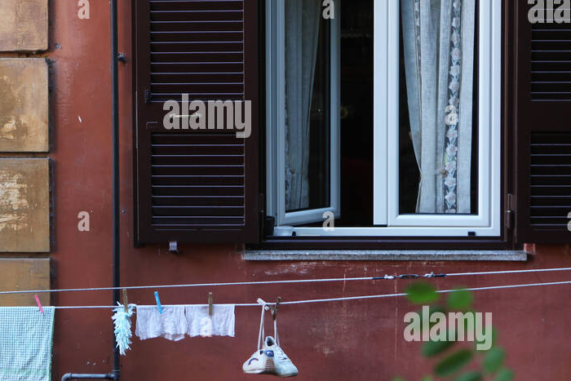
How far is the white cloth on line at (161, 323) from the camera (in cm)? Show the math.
Edge pixels: (135, 323), (187, 323)
Actual size ≈ 26.8 cm
Size in the image = 187 - 135 = 52 px
Focal length ≈ 1010 px
Depth = focal length * actual size / size in the image = 1010 * 26.8 / 52 = 520.5 cm
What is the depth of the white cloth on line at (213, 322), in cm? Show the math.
Edge pixels: (186, 320), (235, 320)
Actual size ≈ 25.3 cm
Size in the image = 235 - 186 = 49 px
Depth = focal length * actual size / size in the image = 1010 * 25.3 / 49 = 521.5 cm
